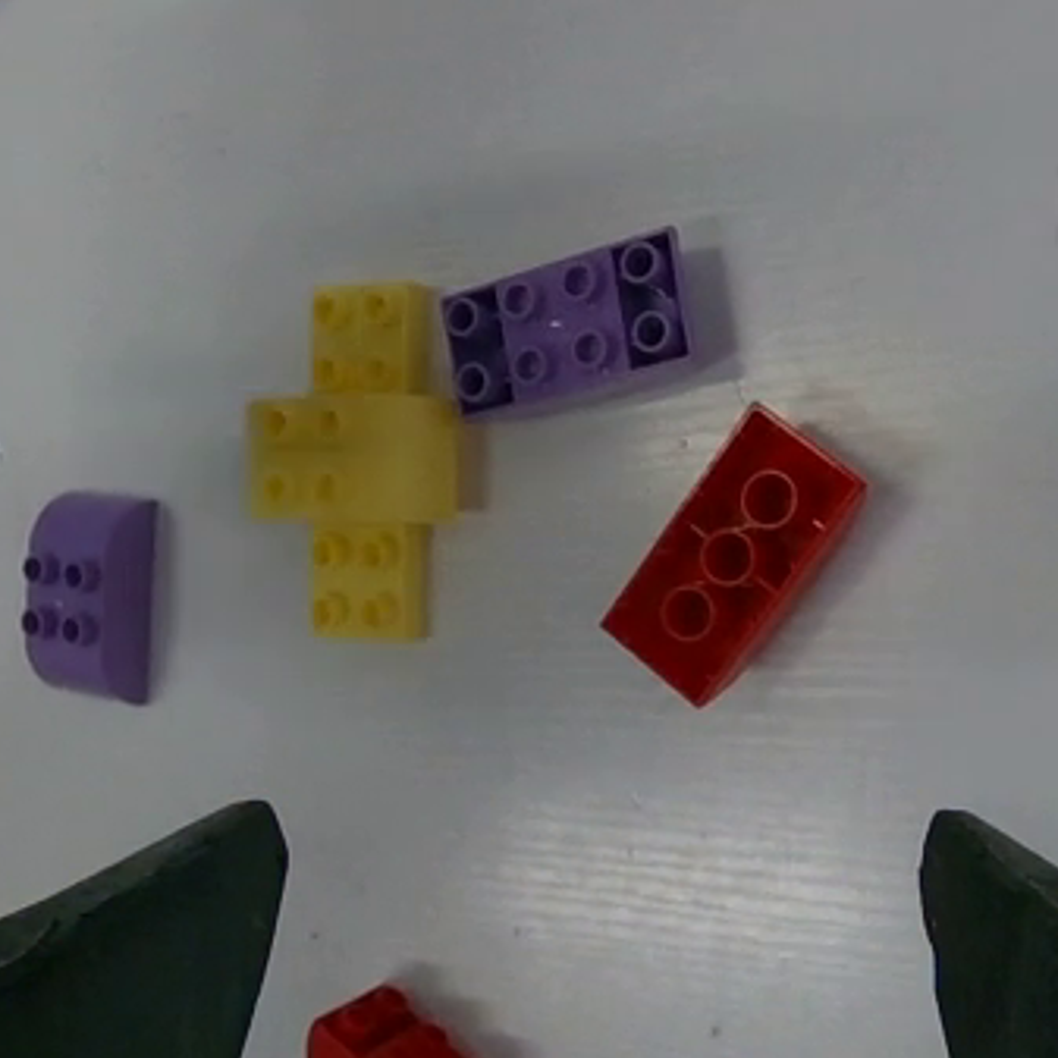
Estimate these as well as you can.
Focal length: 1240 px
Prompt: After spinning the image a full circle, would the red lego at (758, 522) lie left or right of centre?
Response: right

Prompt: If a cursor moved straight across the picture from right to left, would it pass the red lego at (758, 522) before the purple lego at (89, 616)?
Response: yes

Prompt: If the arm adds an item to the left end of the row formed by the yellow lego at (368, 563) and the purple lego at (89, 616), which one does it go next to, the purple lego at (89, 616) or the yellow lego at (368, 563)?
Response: the purple lego

